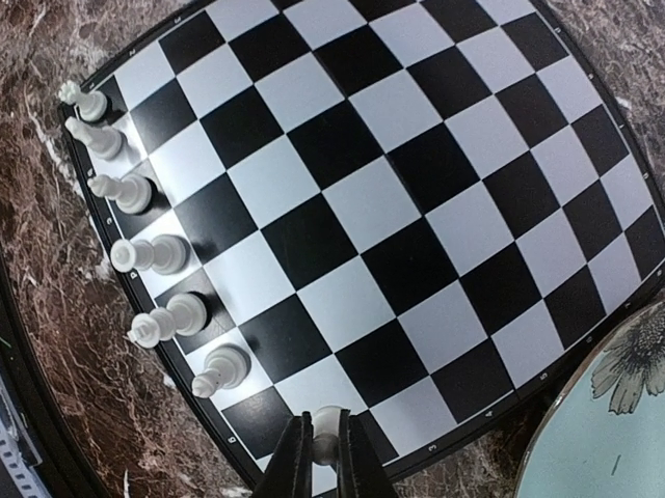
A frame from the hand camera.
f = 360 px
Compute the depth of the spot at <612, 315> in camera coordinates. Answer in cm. Approx. 14.1 cm
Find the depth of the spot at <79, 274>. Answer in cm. Approx. 18.0 cm
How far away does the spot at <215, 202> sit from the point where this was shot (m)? Approx. 0.155 m
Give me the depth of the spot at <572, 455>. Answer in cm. Approx. 14.8 cm
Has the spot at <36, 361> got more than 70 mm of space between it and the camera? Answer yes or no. Yes
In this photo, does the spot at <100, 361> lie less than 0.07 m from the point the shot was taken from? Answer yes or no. No
